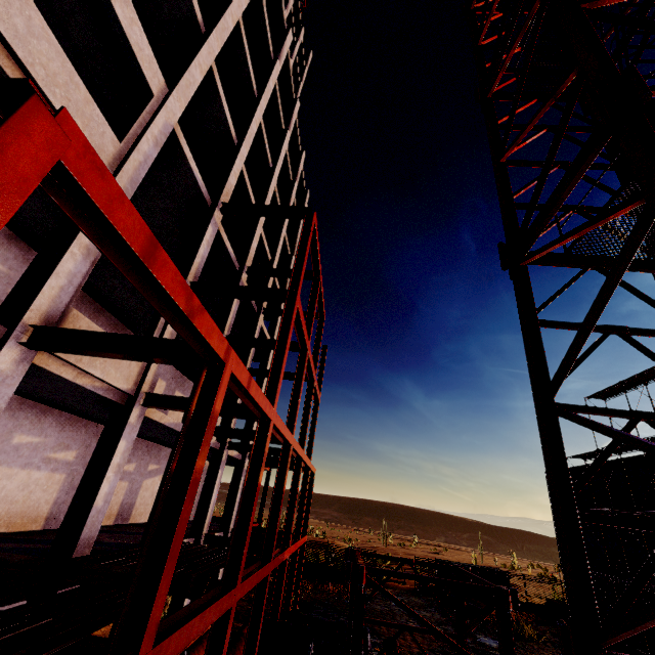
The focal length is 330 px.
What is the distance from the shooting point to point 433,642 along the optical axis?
18.0m

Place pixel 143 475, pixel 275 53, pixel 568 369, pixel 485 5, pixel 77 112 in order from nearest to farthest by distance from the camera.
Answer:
pixel 568 369 → pixel 77 112 → pixel 485 5 → pixel 143 475 → pixel 275 53

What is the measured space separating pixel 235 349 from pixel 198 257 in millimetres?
14569

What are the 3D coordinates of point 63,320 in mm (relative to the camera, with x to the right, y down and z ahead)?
(-5576, -141, 6930)

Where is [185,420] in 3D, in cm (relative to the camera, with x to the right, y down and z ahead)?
(-219, 143, 505)

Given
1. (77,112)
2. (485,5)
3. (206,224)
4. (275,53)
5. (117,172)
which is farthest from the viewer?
(275,53)

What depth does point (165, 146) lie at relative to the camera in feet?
35.8

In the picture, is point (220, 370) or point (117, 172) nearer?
point (220, 370)

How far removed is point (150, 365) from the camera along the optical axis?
9.77 metres

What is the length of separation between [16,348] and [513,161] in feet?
32.9

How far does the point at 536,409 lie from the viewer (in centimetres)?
429

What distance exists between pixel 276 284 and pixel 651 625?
910 inches

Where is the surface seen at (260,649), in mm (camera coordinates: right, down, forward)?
(-2399, 11517, 11719)

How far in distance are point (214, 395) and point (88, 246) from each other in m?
4.81

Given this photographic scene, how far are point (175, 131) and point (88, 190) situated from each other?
9877 mm

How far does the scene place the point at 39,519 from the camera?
1116cm

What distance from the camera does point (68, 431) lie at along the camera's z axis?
1198cm

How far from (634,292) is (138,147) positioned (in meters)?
10.9

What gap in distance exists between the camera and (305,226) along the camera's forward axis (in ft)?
41.5

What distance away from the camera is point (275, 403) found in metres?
9.32

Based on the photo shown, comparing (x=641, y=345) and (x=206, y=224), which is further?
(x=206, y=224)

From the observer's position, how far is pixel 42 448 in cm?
1104

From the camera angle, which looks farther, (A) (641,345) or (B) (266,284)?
(B) (266,284)
